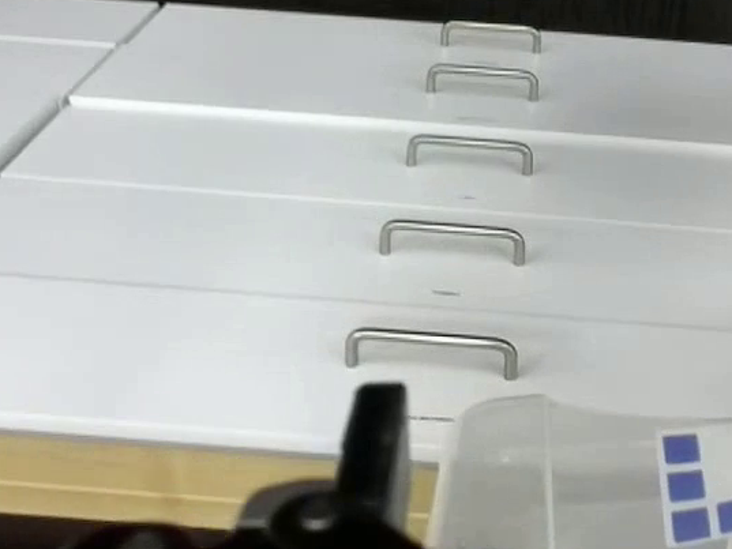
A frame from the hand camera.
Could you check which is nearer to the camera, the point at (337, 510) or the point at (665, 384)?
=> the point at (337, 510)
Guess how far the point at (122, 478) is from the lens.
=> about 59.1 cm
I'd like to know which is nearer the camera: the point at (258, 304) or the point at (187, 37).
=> the point at (258, 304)
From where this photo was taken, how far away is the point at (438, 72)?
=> about 103.0 cm
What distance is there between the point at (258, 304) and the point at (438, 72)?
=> about 41.4 cm
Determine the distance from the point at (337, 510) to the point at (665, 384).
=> about 55.4 cm
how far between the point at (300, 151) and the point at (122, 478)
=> about 40.4 cm
